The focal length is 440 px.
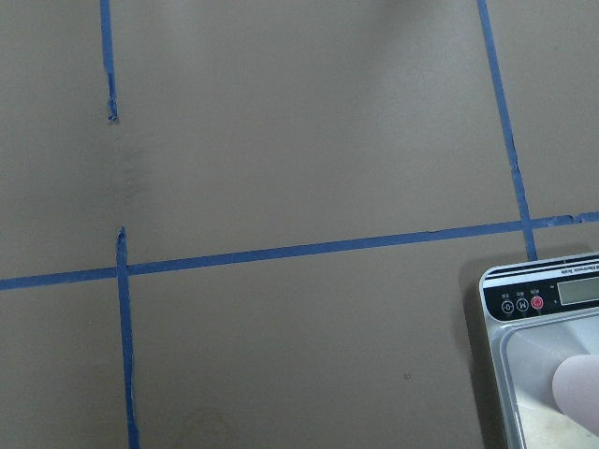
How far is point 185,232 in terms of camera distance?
0.419m

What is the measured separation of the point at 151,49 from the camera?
1.448 ft

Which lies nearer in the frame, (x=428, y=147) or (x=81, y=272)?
(x=81, y=272)

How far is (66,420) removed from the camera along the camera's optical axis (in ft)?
1.276

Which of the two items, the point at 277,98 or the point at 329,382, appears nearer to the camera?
the point at 329,382

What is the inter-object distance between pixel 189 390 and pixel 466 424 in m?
0.261

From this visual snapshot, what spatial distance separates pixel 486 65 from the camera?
0.461 meters

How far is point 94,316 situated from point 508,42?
0.505 meters

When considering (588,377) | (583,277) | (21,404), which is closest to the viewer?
(588,377)

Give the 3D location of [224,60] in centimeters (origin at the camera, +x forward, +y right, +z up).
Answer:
(44.4, -7.7, 17.0)

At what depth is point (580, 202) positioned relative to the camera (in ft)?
1.467

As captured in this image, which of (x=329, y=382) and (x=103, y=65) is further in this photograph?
(x=103, y=65)

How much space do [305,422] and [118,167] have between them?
0.300 metres

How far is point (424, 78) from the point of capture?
0.455 meters

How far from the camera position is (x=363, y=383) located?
0.410 m

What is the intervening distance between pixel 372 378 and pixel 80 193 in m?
0.329

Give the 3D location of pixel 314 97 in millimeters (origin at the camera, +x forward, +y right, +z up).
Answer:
(445, 15, 132)

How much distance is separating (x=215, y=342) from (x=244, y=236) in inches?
4.08

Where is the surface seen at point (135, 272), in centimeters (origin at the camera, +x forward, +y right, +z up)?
(41.0, -15.5, -4.3)

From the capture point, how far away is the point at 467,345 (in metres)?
0.421

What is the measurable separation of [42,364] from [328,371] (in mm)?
261

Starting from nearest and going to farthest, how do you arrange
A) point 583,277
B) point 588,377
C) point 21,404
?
point 588,377 < point 21,404 < point 583,277

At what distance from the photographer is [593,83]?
46.6 centimetres
